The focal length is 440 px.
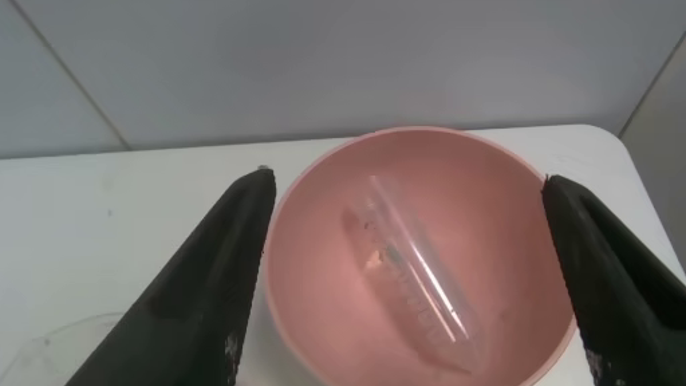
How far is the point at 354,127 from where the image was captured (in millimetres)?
337

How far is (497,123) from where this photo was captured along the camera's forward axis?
0.331 metres

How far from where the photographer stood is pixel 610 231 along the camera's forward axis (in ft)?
0.295

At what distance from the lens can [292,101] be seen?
314mm

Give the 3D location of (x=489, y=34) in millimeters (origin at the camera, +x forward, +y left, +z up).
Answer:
(266, -91, 98)

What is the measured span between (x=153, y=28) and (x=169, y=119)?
0.257 feet

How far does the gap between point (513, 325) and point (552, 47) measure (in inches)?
6.95

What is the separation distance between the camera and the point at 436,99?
1.024ft

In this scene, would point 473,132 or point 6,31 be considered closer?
point 6,31

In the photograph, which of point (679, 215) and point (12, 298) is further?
point (679, 215)

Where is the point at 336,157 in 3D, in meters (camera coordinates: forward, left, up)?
(0.240, 0.003, 0.019)

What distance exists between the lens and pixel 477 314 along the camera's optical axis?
0.768ft

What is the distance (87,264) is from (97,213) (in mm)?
41

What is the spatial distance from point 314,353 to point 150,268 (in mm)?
150

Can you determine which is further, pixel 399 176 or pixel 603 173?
pixel 603 173

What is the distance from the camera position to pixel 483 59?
0.924 feet

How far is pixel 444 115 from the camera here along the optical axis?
12.79 inches

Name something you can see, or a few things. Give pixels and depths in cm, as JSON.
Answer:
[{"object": "pink bowl", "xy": [536, 350], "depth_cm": 18.5}]
